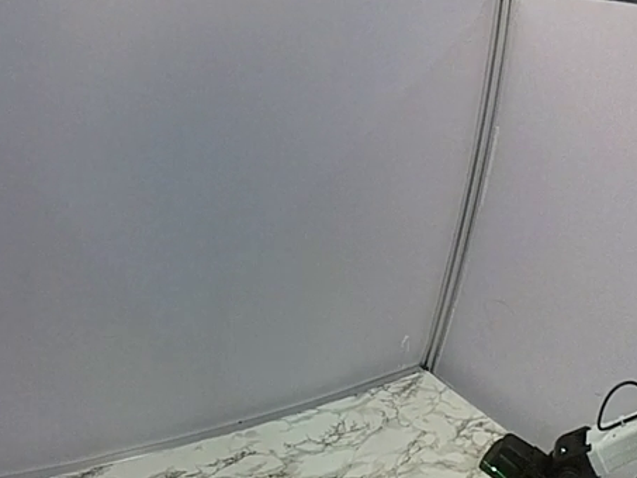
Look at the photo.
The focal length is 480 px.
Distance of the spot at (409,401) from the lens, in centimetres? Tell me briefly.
The spot at (409,401) is at a depth of 104.2 centimetres.

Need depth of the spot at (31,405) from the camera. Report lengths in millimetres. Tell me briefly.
The camera is separated from the spot at (31,405) by 635 millimetres.

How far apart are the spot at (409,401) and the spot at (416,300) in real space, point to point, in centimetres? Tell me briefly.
The spot at (409,401) and the spot at (416,300) are 23.8 centimetres apart.

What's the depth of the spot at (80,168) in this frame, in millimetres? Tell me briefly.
In this image, the depth of the spot at (80,168) is roughly 581 millimetres.

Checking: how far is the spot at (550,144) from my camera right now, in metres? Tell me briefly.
Seen from the camera, the spot at (550,144) lies at a depth of 0.905 metres.

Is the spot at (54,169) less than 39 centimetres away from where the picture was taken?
no

